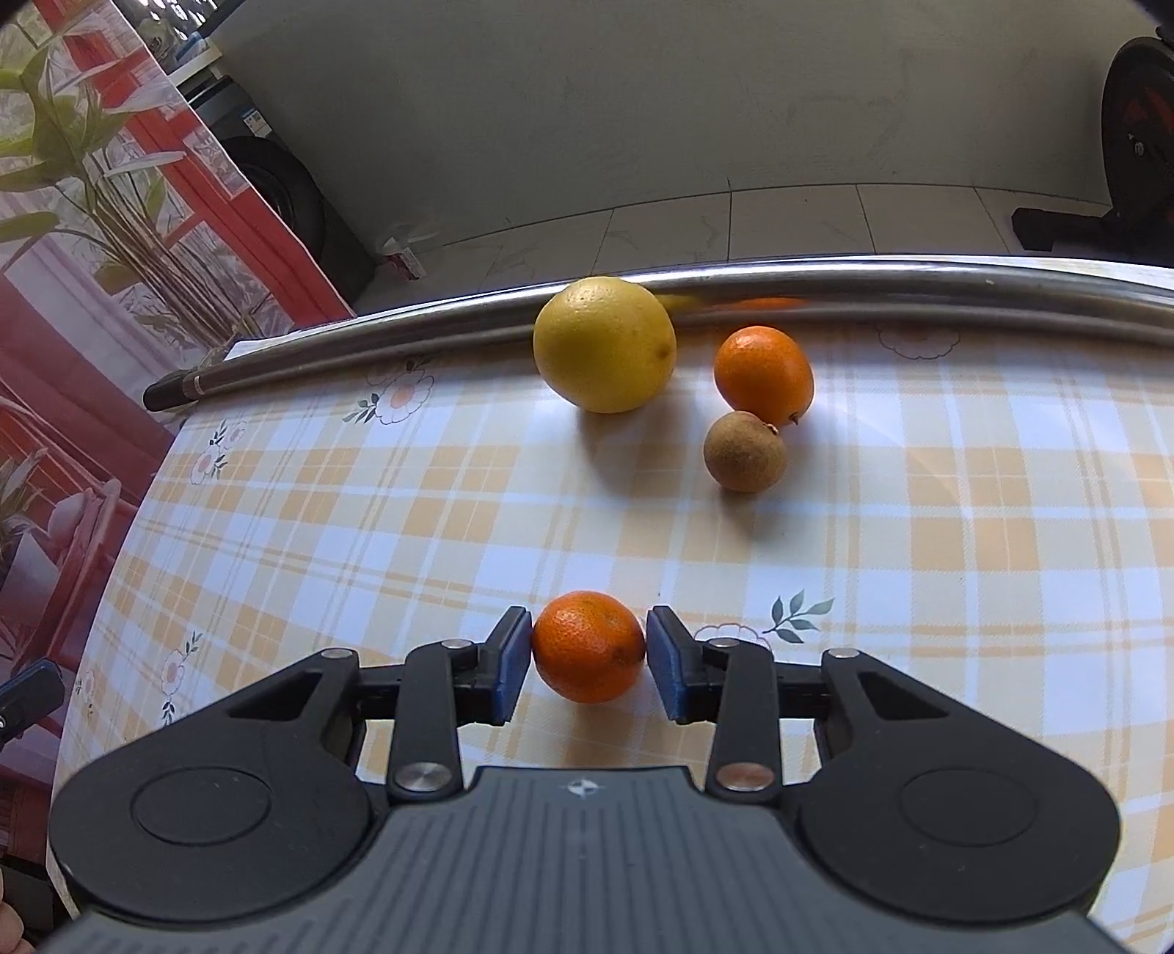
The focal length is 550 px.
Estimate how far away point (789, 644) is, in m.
0.158
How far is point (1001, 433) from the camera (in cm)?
16.1
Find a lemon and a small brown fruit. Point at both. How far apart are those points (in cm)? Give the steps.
Lemon: at (604, 345), depth ≈ 19.7 cm
Small brown fruit: at (744, 452), depth ≈ 17.4 cm
Gap in the image plane ≈ 6.1 cm
Depth gap = 19.7 − 17.4 = 2.3 cm
Total distance = √(gap in the image plane² + depth gap²) = √(6.1² + 2.3²) = 6.5 cm
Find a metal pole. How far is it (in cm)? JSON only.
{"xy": [880, 275], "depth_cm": 19.3}
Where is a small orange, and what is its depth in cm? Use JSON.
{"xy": [587, 646], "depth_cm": 12.6}
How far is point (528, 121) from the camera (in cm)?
106.2
